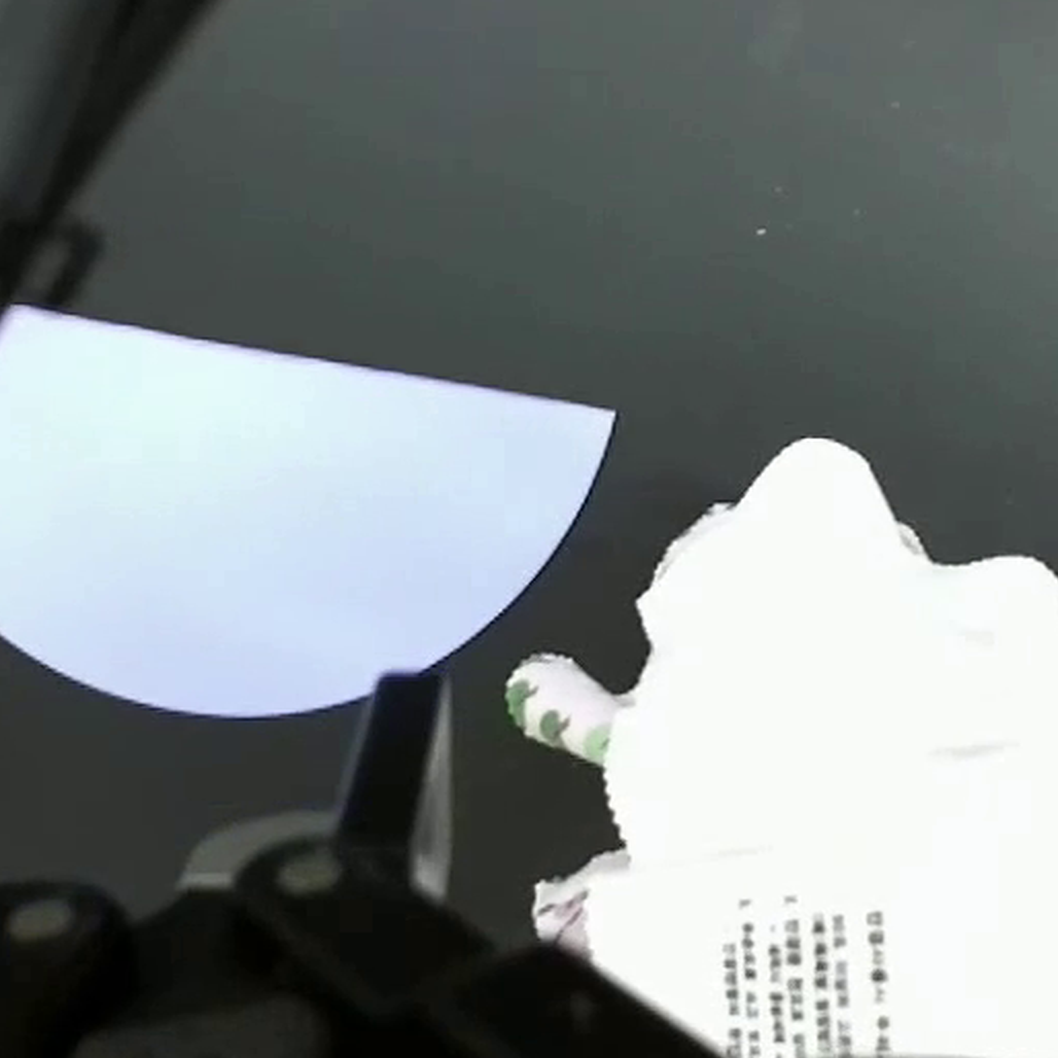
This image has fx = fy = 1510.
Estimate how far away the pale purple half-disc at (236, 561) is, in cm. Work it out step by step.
Actual span ~ 12.0 cm
Edge pixels: (209, 715), (273, 354)
Span in pixels = sqrt((273 - 209)**2 + (715 - 354)**2) = 367 px
Distance from the camera = focal length * actual span / span in pixels = 1510 * 12.0 / 367 = 49.4 cm
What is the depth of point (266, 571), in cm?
48.6
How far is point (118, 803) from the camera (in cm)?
50.7
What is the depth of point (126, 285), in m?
0.48
